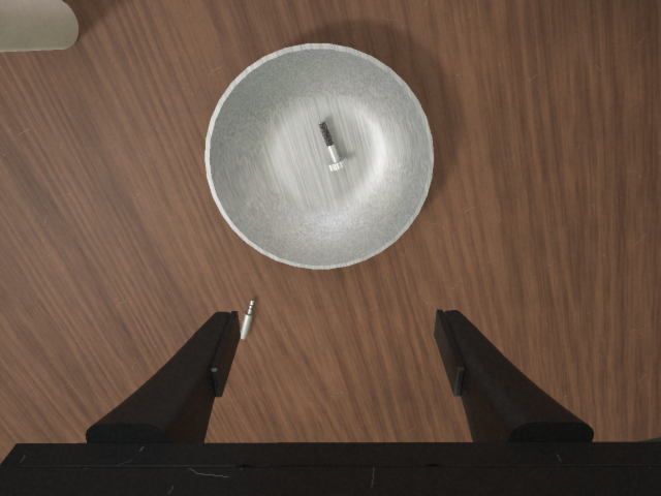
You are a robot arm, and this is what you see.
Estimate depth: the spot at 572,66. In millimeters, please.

Roughly 312 millimeters.

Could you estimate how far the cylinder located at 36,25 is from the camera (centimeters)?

The depth is 25.7 centimeters.

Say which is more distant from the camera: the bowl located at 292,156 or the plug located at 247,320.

The farther one is the plug.

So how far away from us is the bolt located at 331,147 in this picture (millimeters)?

Around 321 millimeters.

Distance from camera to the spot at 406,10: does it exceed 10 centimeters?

Yes

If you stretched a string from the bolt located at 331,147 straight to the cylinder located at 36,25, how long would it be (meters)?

It comes to 0.189 meters.

